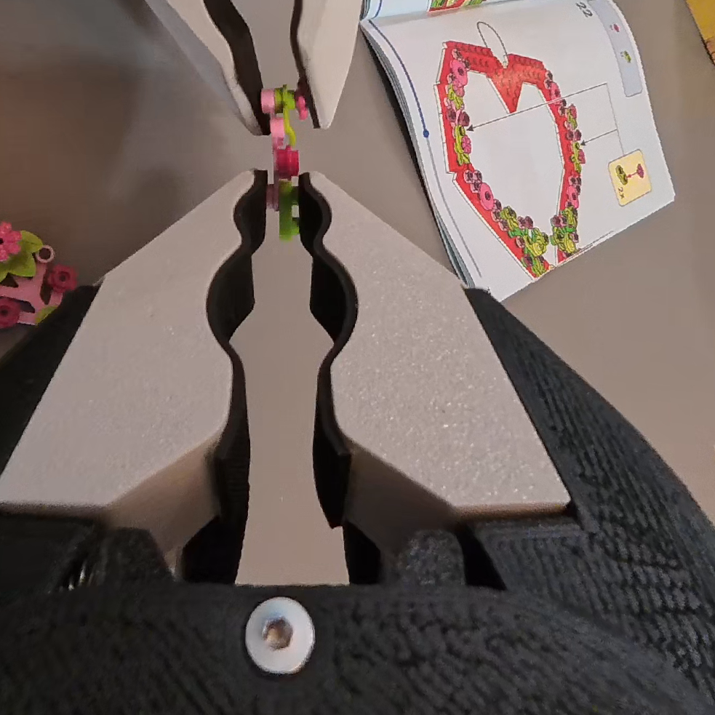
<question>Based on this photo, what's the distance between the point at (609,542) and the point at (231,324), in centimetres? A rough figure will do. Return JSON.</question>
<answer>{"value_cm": 6}</answer>
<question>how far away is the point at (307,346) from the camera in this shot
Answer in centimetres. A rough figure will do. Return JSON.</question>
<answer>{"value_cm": 20}</answer>
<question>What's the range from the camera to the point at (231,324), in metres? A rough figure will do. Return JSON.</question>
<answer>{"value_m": 0.11}</answer>
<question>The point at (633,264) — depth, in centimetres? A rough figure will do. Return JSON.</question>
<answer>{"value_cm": 30}</answer>
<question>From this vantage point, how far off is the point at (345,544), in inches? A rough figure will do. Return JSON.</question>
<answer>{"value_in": 8}</answer>
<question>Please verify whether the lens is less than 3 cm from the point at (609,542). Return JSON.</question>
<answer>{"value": false}</answer>
